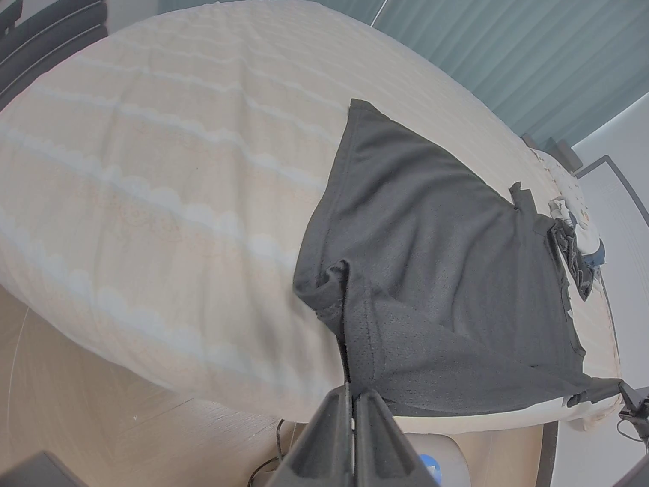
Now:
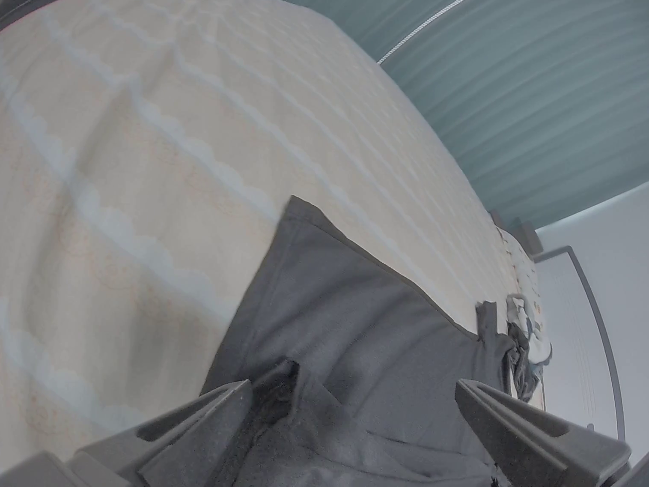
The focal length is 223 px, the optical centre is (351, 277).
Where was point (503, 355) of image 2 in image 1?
[546, 232]
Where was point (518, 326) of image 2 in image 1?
[562, 219]
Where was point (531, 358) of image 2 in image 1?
[580, 247]
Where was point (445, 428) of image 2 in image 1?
[496, 245]
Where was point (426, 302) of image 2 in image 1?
[455, 161]
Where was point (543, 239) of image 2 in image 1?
[580, 154]
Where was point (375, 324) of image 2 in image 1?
[419, 159]
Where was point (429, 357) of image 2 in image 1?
[467, 192]
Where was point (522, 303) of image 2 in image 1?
[563, 202]
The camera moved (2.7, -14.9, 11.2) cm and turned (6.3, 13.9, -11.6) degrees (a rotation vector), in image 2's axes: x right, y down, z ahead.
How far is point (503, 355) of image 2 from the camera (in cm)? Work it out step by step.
Match in image 1: (546, 232)
Lens distortion: too large to triangulate
Depth ≈ 42.6 cm
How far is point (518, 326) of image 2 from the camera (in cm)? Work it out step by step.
Match in image 1: (562, 219)
Lens distortion: too large to triangulate
Depth ≈ 59.4 cm
